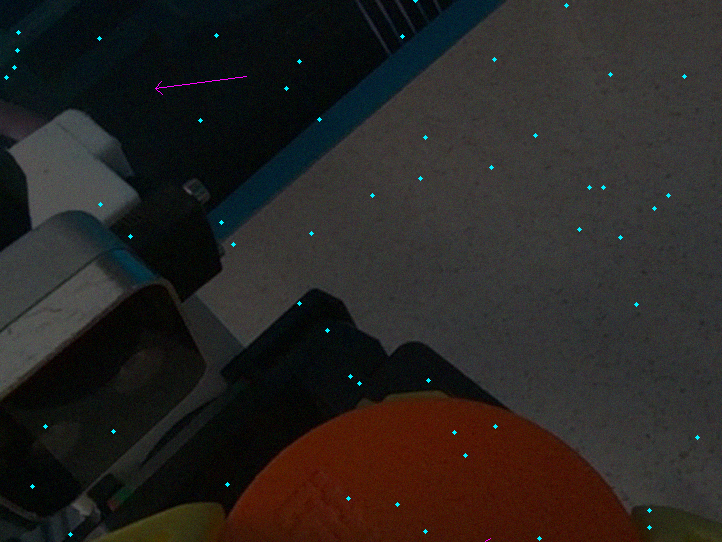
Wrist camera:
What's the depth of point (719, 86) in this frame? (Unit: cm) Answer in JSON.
{"result_cm": 52.7}

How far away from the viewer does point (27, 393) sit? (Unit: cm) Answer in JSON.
{"result_cm": 11.5}

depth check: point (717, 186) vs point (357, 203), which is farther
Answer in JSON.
{"result": "point (357, 203)"}

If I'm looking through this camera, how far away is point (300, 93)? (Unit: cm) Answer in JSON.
{"result_cm": 77.7}

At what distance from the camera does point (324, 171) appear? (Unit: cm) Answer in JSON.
{"result_cm": 71.4}

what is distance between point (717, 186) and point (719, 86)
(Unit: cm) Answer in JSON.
{"result_cm": 9.9}

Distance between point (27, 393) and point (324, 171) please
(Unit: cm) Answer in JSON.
{"result_cm": 61.1}

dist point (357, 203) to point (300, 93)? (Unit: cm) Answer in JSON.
{"result_cm": 17.9}

